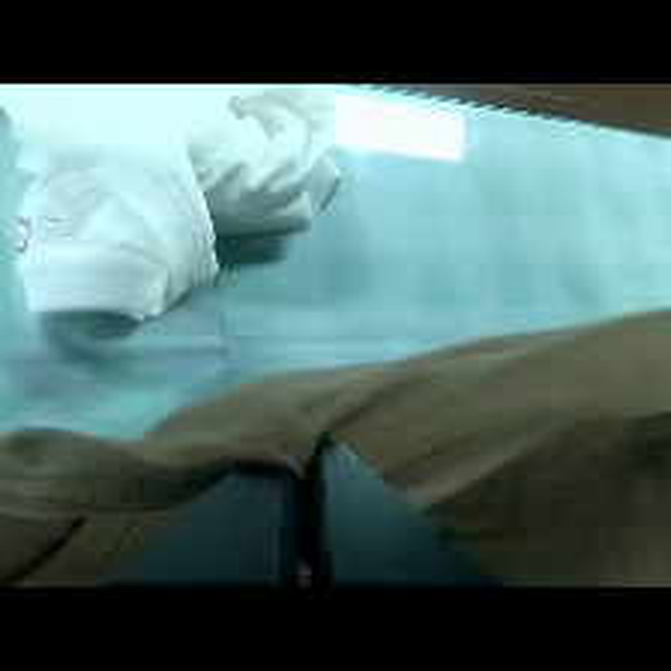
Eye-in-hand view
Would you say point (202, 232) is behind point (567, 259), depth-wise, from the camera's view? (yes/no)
no
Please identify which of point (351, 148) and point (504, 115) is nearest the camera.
Point (351, 148) sits closer.
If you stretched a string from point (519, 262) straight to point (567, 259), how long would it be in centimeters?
Roughly 5.6cm in a straight line.
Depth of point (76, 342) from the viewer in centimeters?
That's 39.5cm.
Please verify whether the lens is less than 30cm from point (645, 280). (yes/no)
no
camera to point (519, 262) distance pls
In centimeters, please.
It's roughly 57.7cm from the lens.
